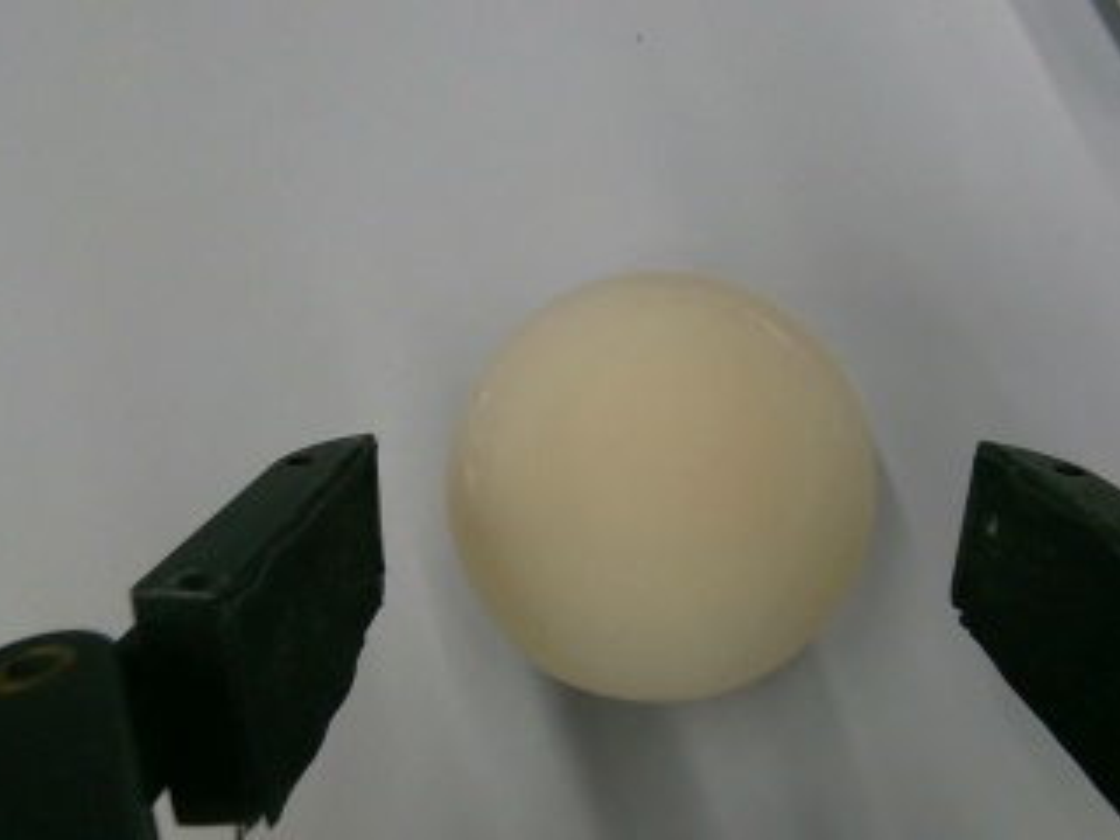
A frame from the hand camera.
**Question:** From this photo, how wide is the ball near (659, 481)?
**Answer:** 6.5 centimeters

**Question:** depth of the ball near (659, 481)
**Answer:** 10.9 centimeters

